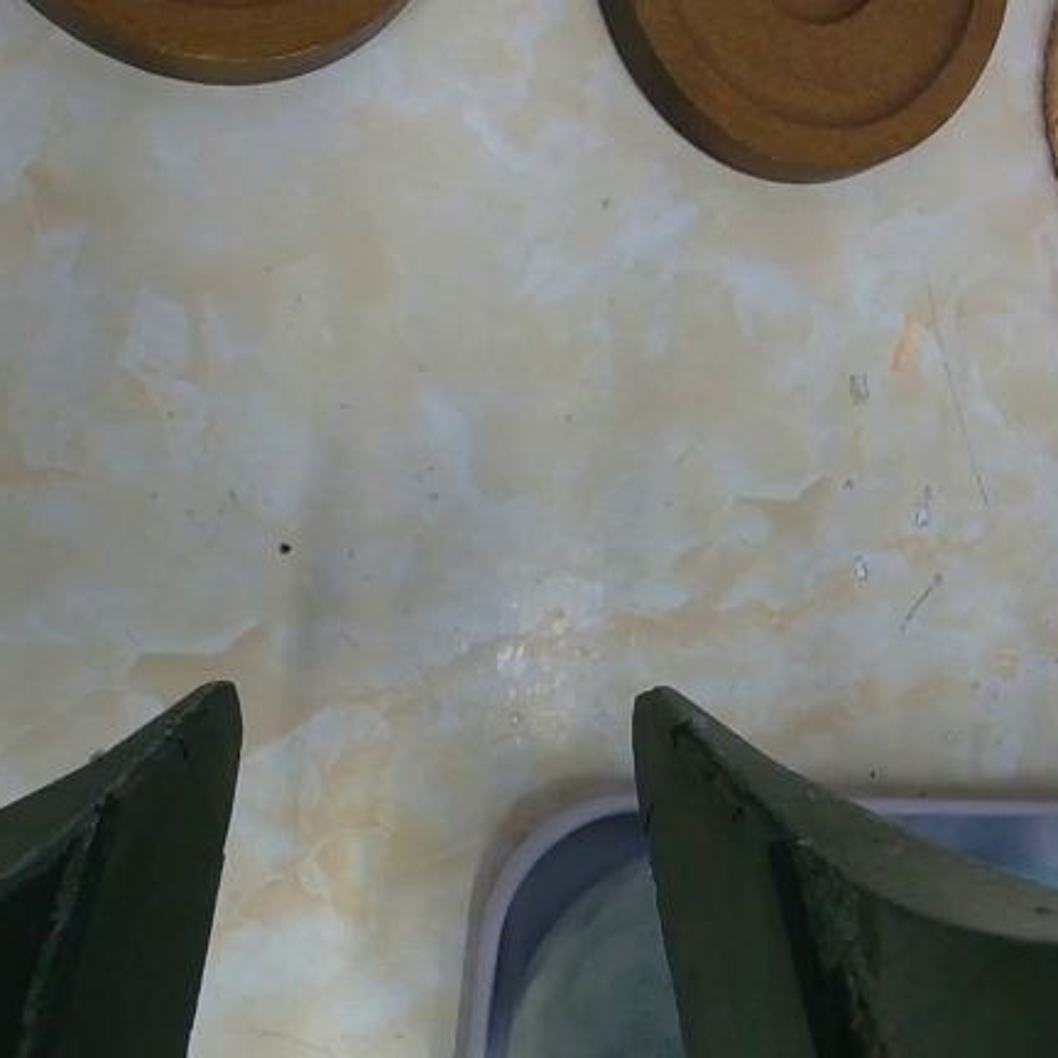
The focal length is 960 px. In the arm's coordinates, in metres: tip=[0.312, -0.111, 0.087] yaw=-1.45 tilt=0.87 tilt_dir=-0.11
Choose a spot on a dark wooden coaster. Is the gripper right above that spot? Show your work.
Dark wooden coaster: pixel (802, 91)
Going straight down, the gripper lands at: (359, 664)
Offset right in the picture ≈ 0.105 m
Offset up in the picture ≈ 0.135 m
Picture right, in the arm's axes = (cos(yaw), sin(yaw)) = (cos(-1.45), sin(-1.45)) = (0.121, -0.993)
Picture up, in the arm's axes = (-sin(yaw), cos(yaw)) = (0.993, 0.121)
Move = offset right · picture right + offset up · picture up = 0.105 · (0.121, -0.993) + 0.135 · (0.993, 0.121) = (0.147, -0.088) m
New position = tip + move = (0.312, -0.111) + (0.147, -0.088) = (0.459, -0.199) m
Distance to move = √(0.147² + (-0.088)²) = 0.171 m
Lined up (within 0.02 m)? 0.171 ≥ 0.02, so no
